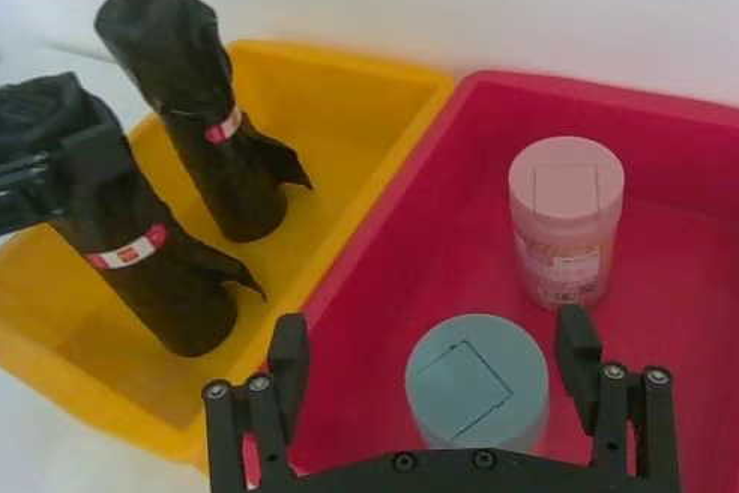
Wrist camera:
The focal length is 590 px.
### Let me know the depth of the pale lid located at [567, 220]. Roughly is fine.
25 centimeters.

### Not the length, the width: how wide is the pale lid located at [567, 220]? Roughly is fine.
5 centimeters.

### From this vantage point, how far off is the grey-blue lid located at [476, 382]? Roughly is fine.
20 centimeters.

